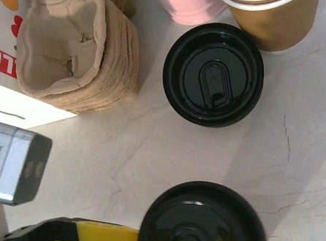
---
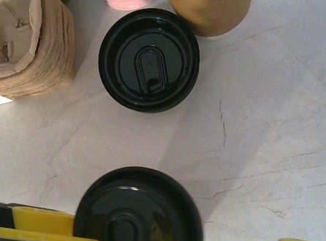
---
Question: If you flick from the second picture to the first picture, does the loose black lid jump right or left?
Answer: right

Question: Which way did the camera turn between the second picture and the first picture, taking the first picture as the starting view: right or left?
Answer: right

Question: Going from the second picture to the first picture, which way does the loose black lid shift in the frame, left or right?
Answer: right

